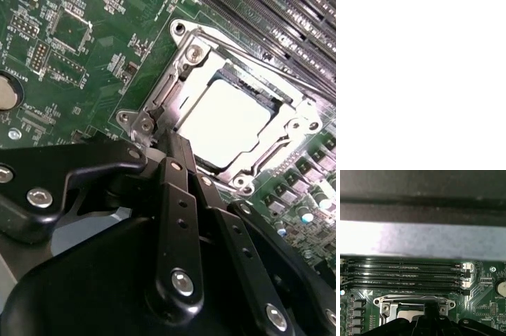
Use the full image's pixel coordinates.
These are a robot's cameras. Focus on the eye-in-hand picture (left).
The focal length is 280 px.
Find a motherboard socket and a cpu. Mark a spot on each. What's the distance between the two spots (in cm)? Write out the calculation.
Motherboard socket: at (160, 105), depth ≈ 15.1 cm
Cpu: at (231, 129), depth ≈ 15.4 cm
Offset across the image ≈ 4.1 cm
Depth offset = 15.4 - 15.1 = 0.3 cm
Distance = √(offset across the image² + depth offset²) = √(4.1² + 0.3²) = 4.1 cm
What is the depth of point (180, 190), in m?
0.10
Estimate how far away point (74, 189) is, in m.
0.10
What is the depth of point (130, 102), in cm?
15.8
